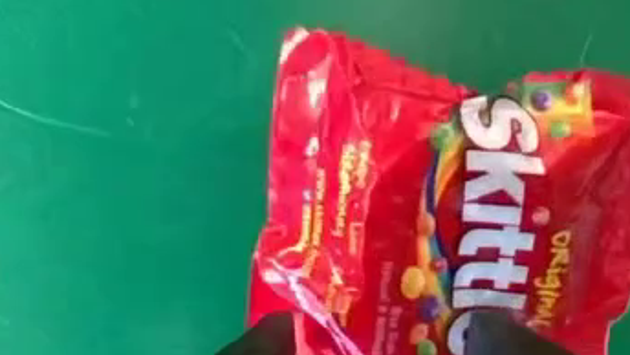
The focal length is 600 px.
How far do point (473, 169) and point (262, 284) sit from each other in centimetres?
4.1

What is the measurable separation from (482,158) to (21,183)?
0.277 feet

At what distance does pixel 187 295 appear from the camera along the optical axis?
11.2 centimetres

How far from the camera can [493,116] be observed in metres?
0.094

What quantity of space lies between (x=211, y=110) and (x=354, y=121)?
0.031 meters

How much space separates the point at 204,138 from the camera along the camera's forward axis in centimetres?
11.2

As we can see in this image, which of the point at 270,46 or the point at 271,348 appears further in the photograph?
the point at 270,46

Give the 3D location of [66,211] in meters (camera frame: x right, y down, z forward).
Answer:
(-0.047, 0.007, 0.113)

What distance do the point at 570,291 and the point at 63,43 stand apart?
0.330 ft

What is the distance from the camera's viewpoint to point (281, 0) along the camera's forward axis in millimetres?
111

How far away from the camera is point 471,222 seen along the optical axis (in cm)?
9.3

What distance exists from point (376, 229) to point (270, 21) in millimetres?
44

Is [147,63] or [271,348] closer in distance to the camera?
[271,348]

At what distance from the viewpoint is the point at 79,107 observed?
11.3 centimetres

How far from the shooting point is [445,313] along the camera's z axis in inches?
3.74

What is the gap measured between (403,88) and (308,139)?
0.057ft

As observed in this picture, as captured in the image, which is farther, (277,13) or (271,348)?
(277,13)

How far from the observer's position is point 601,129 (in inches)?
3.66

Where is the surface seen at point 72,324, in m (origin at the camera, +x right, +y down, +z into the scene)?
(-0.047, 0.028, 0.113)

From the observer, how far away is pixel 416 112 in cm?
9.3

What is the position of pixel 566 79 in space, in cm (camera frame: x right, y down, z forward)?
(4.1, -1.6, 9.7)
